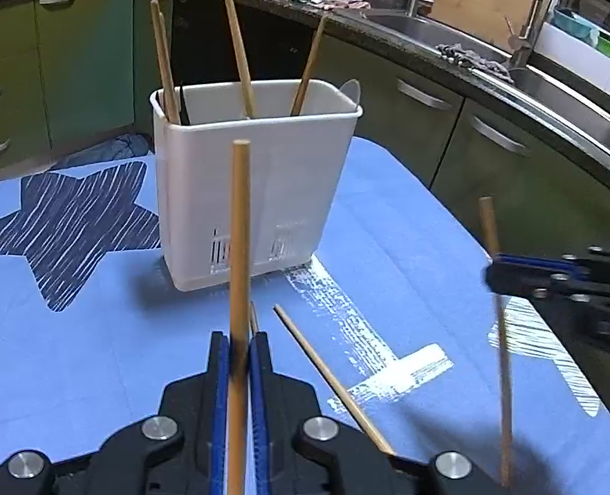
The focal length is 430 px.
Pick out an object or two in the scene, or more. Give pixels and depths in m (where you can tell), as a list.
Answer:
- dark star [75, 232]: 0.366 m
- wooden chopstick [239, 232]
- white utensil holder [255, 190]
- sink [559, 114]: 0.744 m

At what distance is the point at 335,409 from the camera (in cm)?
29.6

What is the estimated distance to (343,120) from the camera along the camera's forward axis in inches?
11.36

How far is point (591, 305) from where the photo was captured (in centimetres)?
15.9

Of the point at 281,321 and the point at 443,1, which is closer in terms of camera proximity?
the point at 281,321

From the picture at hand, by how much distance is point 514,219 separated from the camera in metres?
0.80

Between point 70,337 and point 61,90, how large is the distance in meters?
1.47

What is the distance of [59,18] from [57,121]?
44.0 cm

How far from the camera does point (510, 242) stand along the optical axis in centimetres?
82.7

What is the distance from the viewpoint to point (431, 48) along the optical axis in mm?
842

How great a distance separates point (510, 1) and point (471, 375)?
1181mm

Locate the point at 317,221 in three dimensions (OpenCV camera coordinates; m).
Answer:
(0.010, -0.022, 0.358)

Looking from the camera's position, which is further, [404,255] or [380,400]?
[404,255]

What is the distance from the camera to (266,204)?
1.029ft

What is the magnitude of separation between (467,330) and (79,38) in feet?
5.16

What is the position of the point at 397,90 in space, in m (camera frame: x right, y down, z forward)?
(0.207, -0.335, 0.861)

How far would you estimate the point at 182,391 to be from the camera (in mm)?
87

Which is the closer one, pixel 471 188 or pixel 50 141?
pixel 471 188
